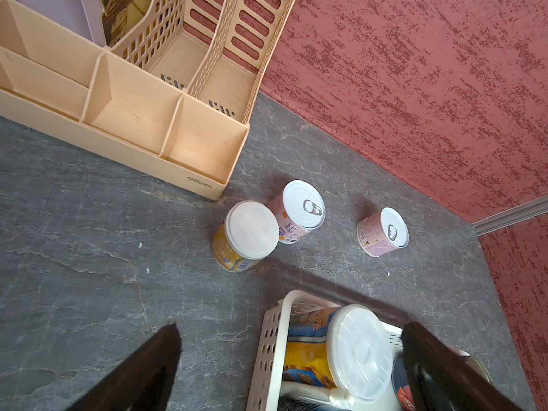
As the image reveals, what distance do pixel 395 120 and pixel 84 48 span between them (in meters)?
0.561

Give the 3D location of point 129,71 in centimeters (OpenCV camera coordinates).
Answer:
(-15.9, -13.9, 26.6)

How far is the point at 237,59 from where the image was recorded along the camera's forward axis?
1.601 ft

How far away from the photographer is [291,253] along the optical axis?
0.367 meters

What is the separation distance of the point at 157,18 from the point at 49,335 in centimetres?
38.0

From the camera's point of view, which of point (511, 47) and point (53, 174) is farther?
point (511, 47)

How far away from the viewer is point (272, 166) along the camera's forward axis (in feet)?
1.403

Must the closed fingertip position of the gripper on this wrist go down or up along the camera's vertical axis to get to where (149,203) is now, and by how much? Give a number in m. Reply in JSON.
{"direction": "up", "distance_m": 0.052}

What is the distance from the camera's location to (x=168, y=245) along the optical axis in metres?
0.293

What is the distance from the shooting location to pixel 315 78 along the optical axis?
1.614ft

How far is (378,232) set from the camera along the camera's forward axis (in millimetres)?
409

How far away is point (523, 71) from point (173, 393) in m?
0.722

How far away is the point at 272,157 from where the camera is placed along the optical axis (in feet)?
1.432

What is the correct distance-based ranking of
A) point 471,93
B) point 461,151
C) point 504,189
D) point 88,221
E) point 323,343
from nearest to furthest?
point 323,343 < point 88,221 < point 471,93 < point 461,151 < point 504,189

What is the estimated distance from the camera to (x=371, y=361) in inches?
7.26

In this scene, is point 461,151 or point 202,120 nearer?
point 202,120

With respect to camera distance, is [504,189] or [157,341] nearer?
[157,341]

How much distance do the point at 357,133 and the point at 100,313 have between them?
0.582 m

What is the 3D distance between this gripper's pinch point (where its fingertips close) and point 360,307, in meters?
0.133

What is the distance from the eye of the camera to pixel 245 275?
1.047 feet

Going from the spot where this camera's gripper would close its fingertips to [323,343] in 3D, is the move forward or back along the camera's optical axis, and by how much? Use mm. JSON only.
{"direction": "forward", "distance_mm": 97}

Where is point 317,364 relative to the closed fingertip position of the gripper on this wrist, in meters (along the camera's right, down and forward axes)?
(0.029, 0.073, 0.094)

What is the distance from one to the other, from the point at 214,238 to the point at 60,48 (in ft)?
0.816

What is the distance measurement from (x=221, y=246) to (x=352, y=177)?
36.4 cm

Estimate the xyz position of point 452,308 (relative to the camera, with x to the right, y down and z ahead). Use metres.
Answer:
(0.408, 0.219, 0.497)

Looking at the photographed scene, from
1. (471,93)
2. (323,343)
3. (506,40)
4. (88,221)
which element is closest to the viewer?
(323,343)

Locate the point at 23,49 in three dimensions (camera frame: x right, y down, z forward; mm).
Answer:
(-267, -157, 266)
